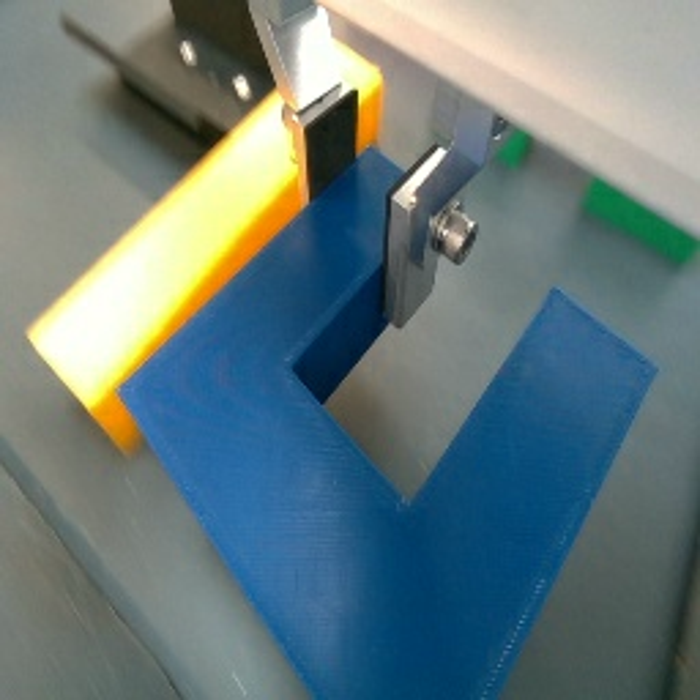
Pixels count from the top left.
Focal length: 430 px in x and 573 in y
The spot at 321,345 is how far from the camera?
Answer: 13.2 cm
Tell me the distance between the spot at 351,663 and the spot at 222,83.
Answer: 28.2 cm
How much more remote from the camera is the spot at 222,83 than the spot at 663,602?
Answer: 12.1 cm
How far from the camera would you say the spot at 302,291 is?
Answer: 13.4 cm
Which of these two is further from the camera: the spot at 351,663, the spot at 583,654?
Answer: the spot at 583,654
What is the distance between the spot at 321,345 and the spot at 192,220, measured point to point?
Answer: 9.7 cm
